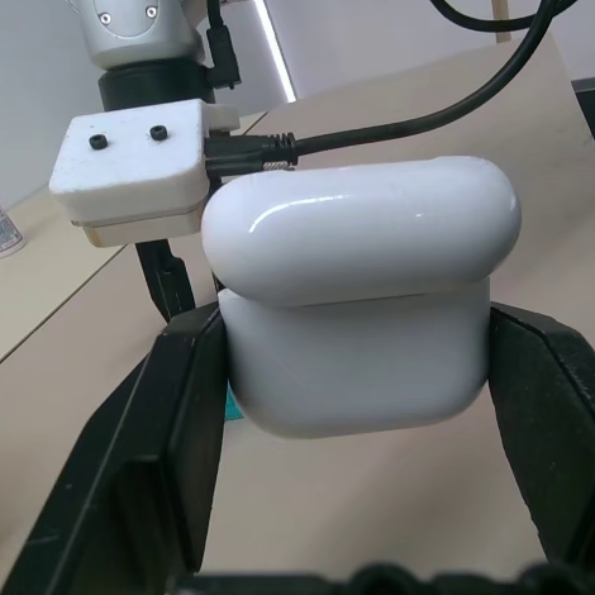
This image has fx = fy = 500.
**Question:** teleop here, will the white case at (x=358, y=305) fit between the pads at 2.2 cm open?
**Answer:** nope

